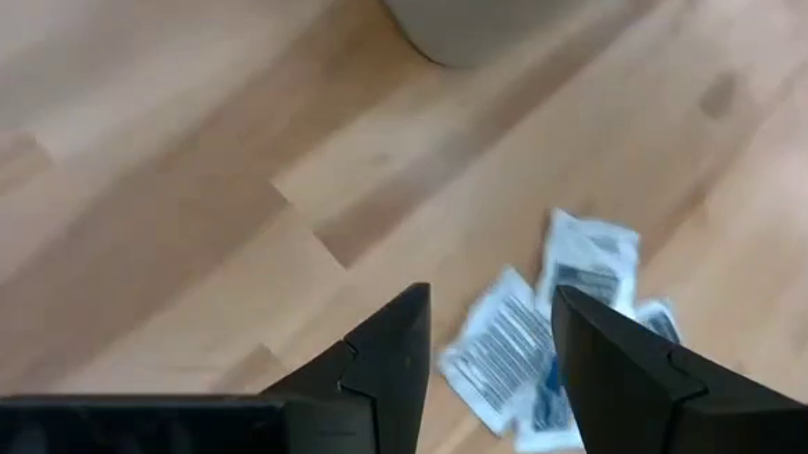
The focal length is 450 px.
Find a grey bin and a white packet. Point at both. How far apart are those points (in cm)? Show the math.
Grey bin: pixel (465, 14), depth ≈ 14.8 cm
White packet: pixel (493, 362), depth ≈ 19.4 cm
Offset across the image ≈ 12.9 cm
Depth offset = 19.4 − 14.8 = 4.6 cm
Straight-line distance = √(offset across the image² + depth offset²) = √(12.9² + 4.6²) = 13.7 cm
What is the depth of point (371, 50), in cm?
18.2
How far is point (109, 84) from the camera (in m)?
0.15
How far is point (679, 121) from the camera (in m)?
0.24
